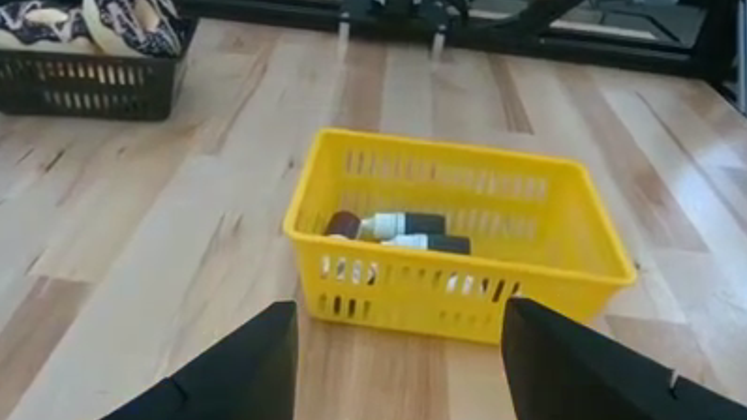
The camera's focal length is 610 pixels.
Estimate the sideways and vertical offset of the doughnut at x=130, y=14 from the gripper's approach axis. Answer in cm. left by 17.8 cm and up by 4.4 cm
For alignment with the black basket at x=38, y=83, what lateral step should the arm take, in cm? left by 24.1 cm
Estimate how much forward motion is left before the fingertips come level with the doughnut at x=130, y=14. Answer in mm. 380 mm
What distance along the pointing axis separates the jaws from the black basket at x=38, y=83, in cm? 35.1 cm
